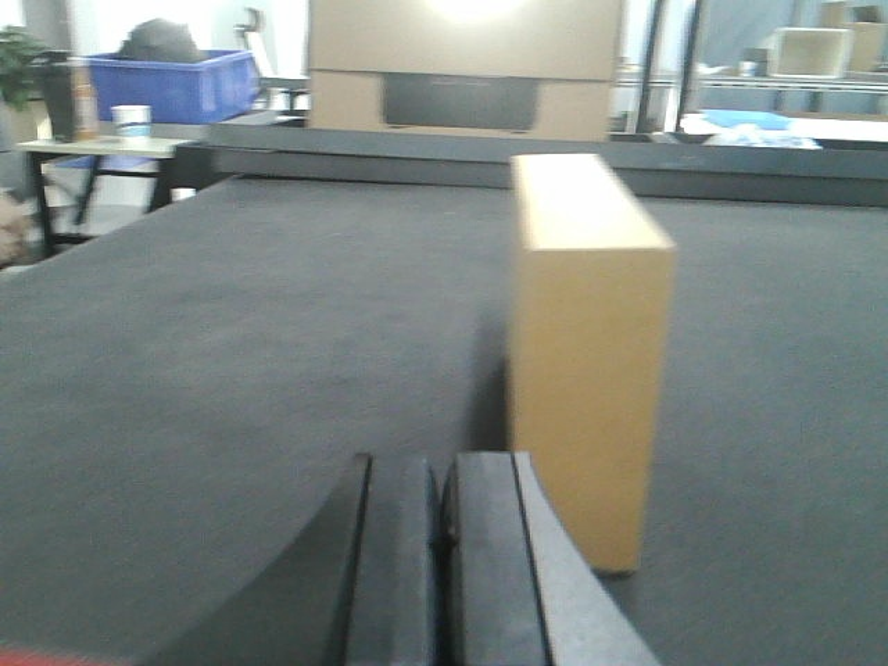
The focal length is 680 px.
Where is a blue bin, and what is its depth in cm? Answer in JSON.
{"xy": [211, 90], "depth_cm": 172.0}
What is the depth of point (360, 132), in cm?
102.2
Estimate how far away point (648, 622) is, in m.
0.279
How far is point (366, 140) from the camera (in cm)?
102.5
